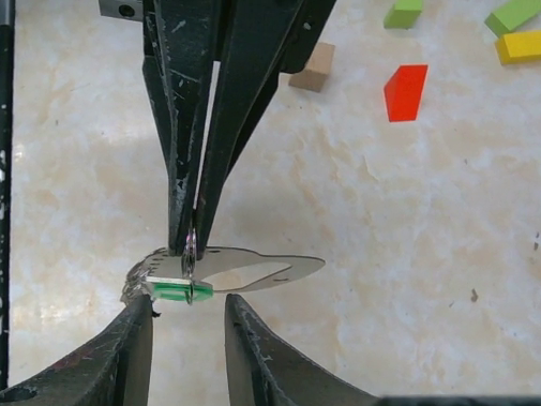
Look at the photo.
How far is the red block in front of your fingers, counting only the gripper's forward direction? Answer in centimetres. Round it.
28 cm
Find the left/right offset of the red block relative to the tips of the gripper. Answer in centimetres. Round it.
right by 18 cm
